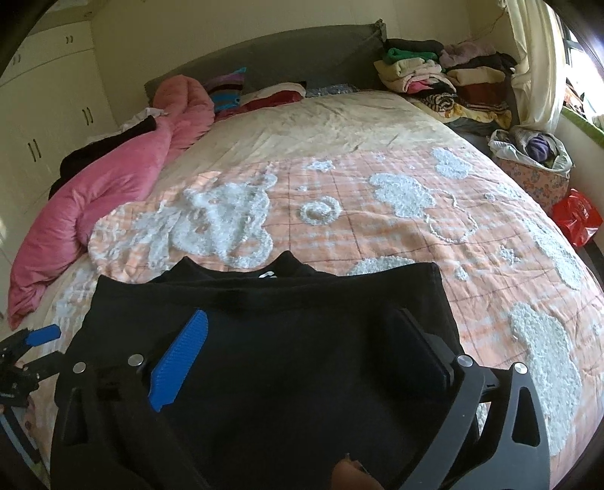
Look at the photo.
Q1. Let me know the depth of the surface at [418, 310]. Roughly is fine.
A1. The camera is 164mm from the surface at [418, 310].

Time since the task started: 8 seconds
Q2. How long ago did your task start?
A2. 8 seconds ago

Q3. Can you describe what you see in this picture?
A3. I see a bed with a patterned cover, a black garment laid out in front of my gripper, a pink bundle along the left side, and a stack of folded clothes near the headboard.

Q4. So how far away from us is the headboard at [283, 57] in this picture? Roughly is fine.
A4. Its depth is about 1301mm.

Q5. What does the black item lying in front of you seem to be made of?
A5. It seems to be made of soft fabric.

